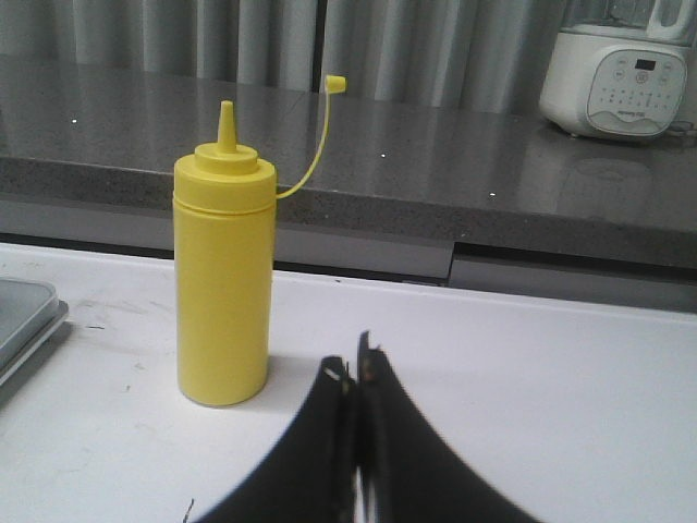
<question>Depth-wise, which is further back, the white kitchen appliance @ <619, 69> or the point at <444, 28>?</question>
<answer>The point at <444, 28>, it's more distant.</answer>
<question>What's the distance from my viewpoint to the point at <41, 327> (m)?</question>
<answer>Maybe 0.397 m.</answer>
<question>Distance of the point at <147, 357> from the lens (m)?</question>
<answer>Approximately 0.413 m.</answer>
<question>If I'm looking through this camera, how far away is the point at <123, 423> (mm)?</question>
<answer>Its depth is about 350 mm.</answer>
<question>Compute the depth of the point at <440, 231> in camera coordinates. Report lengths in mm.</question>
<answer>It's 541 mm away.</answer>
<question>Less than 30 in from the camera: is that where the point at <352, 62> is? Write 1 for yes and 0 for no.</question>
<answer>0</answer>
